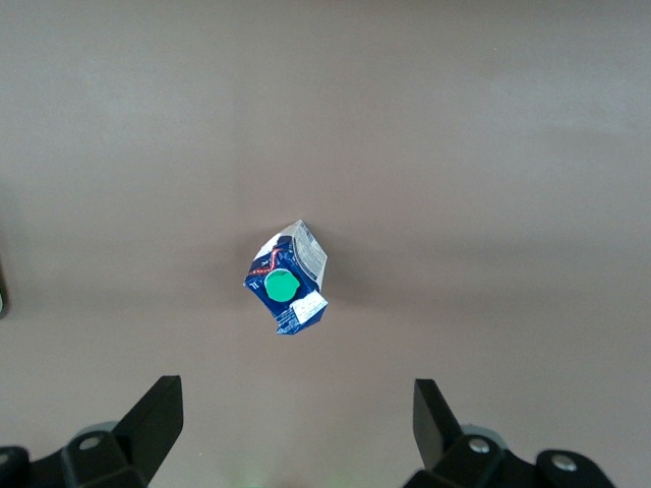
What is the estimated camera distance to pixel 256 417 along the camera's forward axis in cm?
65.5

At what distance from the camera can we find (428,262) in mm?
595

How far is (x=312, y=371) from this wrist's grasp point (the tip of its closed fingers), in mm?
493

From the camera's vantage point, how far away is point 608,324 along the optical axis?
623 millimetres

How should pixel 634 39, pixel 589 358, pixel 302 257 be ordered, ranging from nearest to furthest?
pixel 302 257
pixel 634 39
pixel 589 358

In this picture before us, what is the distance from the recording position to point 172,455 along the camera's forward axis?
670mm

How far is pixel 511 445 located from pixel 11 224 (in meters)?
0.875

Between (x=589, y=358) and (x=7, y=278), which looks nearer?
(x=7, y=278)

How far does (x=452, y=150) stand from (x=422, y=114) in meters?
0.067

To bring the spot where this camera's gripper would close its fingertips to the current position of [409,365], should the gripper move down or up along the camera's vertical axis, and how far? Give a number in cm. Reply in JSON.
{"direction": "down", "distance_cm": 13.4}

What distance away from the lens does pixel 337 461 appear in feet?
2.223

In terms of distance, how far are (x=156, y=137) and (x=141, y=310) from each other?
0.863 ft

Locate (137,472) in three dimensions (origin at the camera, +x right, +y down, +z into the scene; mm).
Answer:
(-51, 61, 104)

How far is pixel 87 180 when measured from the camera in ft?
1.834

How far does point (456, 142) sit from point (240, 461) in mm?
626

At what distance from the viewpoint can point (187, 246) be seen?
1.915 feet

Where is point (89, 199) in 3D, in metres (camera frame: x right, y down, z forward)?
(-0.346, -0.066, 0.565)

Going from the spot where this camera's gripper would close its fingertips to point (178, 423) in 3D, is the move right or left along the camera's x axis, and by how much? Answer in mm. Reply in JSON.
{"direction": "left", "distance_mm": 47}

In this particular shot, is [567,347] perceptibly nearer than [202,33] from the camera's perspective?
No

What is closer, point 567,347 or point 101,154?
point 101,154

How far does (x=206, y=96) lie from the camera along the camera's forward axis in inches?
21.05

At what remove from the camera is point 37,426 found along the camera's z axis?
65.3 cm

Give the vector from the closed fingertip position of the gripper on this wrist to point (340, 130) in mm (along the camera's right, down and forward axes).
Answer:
(28, -220, 384)

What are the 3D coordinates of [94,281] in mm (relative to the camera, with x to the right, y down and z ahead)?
(-356, 54, 595)

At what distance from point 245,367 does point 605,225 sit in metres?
0.596

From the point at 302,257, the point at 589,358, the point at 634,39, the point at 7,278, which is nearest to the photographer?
the point at 302,257

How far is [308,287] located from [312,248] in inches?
5.69
